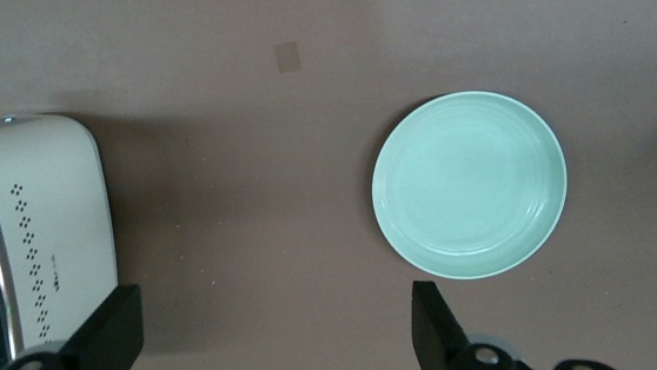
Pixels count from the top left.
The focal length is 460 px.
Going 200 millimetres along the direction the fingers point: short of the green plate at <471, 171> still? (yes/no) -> yes
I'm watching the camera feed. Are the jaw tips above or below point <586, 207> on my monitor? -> below
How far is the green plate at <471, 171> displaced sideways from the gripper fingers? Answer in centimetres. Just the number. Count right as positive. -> 18.2
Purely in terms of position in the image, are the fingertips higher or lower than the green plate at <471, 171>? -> lower
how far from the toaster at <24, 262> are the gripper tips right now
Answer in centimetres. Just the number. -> 28.0
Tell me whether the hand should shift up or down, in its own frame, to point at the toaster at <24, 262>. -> down
